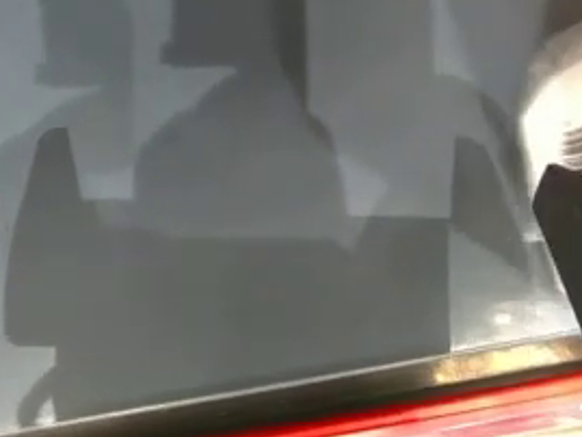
Depth of the point at (68, 189) from the viewer?

Around 165 mm

Range to the point at (416, 135)?

Around 172 mm

How far is the point at (76, 319) from me, looking through this camera?

Around 161 mm

The point at (68, 189) is how far from the point at (366, 314)?

Around 76 mm

distance from camera to the point at (226, 117)?

Around 170 mm

how far away is the point at (416, 135) from the point at (76, 319)

Around 91 mm

